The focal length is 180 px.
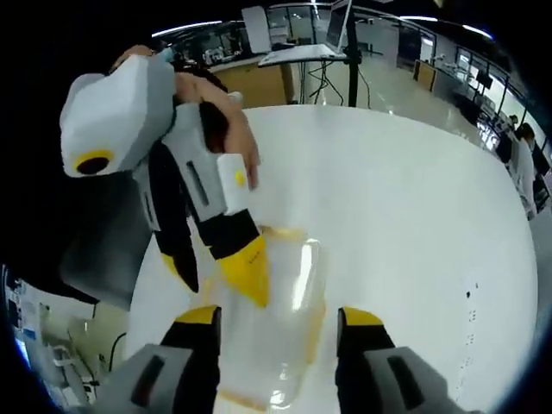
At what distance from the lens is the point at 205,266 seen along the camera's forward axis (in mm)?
250

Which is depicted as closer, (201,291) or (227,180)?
(227,180)

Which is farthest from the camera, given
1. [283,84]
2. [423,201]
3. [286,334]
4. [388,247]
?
[283,84]

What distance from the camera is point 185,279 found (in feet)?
0.459

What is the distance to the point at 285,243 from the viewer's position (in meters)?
0.253

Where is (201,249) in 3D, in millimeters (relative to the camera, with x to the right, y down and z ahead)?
(-120, 44, 266)

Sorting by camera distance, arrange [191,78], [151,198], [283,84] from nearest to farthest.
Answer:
1. [191,78]
2. [151,198]
3. [283,84]

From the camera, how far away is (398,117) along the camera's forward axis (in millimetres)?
387

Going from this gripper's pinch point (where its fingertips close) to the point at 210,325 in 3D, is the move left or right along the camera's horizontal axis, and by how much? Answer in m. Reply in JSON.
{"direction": "left", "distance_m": 0.047}

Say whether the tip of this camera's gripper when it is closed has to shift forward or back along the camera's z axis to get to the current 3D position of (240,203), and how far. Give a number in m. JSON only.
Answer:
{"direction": "back", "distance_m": 0.031}

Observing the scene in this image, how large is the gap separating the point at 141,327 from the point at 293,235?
0.307 meters

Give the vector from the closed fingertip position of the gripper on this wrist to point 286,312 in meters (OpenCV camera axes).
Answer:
(0.000, 0.058, 0.079)

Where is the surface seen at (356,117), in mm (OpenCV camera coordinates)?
(208, -275, 392)

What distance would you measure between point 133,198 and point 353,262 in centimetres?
38.3

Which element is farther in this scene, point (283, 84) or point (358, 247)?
point (283, 84)

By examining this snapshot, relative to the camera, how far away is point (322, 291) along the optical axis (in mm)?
213

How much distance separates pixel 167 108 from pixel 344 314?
15.2cm

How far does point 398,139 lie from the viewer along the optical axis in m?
0.336

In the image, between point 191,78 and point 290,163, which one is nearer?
point 191,78

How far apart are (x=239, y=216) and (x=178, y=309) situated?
22.1cm

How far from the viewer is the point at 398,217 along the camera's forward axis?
244mm

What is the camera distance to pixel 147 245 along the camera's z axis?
0.964 feet

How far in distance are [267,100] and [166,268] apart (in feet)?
6.163

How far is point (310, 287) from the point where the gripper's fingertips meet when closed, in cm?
10.0

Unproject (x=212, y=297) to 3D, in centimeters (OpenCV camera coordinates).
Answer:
(-9.1, 10.5, 22.7)

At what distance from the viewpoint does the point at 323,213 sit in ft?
0.875
